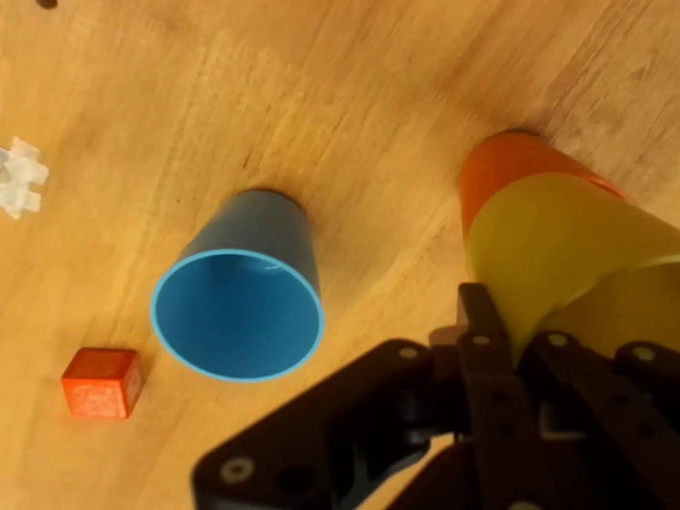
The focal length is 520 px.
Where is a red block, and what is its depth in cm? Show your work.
Pixel: (103, 383)
Edges: (101, 418), (103, 347)
Apparent size = sqrt((103 - 101)^2 + (418 - 347)^2) = 71 px
Real size ≈ 4.6 cm
Distance from the camera = focal length * real size / apparent size = 520 * 4.6 / 71 = 33.7 cm
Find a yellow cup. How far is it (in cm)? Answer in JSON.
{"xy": [559, 219], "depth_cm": 16.0}
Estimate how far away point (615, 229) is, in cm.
14.6
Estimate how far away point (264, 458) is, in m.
0.087
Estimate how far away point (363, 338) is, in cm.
35.7
